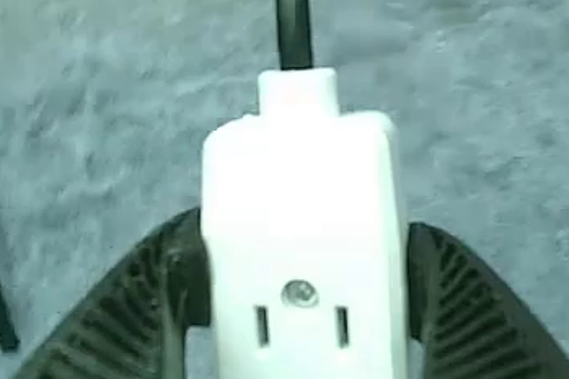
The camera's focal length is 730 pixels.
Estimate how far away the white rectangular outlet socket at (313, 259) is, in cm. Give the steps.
Physical span ≈ 3.1 cm
Edge pixels: (209, 259), (403, 259)
Span in the image = 403 − 209 = 194 px
Distance = focal length × physical span / span in the image = 730 × 3.1 / 194 = 11.7 cm
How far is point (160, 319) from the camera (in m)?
0.103
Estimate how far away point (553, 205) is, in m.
0.200
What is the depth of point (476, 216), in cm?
20.3
